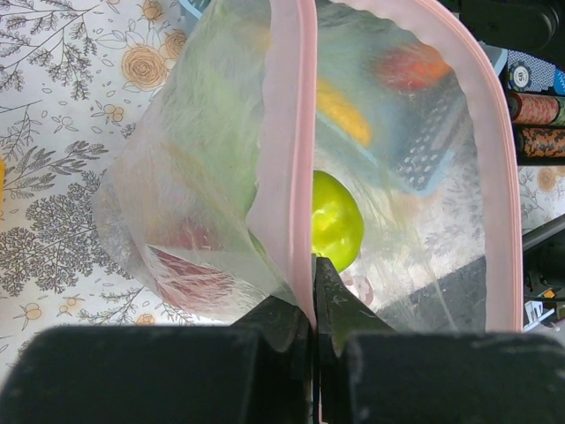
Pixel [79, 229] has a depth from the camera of 368 millimeters.
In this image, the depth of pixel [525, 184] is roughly 528 millimeters.
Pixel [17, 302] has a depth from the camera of 357 millimeters.
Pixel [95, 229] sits 371 millimeters from the camera.
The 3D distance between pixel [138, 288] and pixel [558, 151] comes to 556 millimeters.
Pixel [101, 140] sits 369 millimeters from the camera.
